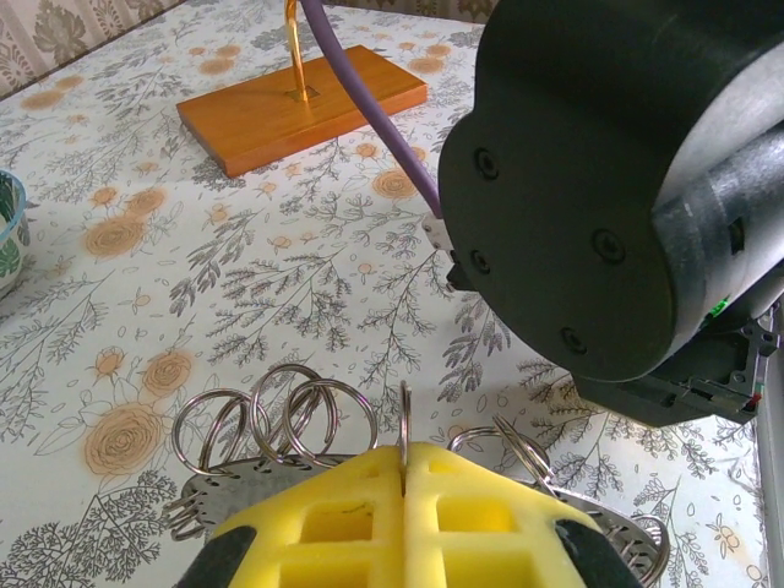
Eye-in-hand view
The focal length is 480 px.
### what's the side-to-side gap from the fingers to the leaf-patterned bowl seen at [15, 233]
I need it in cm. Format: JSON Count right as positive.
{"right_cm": -23.7}

